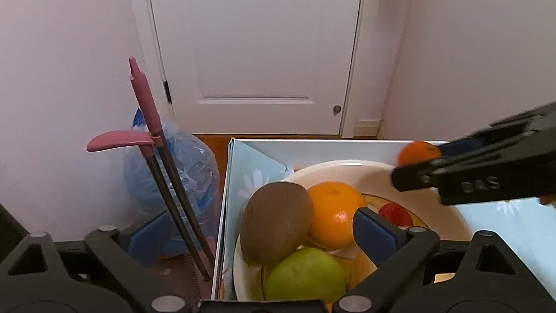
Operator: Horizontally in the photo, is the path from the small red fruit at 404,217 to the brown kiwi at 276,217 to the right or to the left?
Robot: Left
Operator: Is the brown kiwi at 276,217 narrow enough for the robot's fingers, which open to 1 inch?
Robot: No
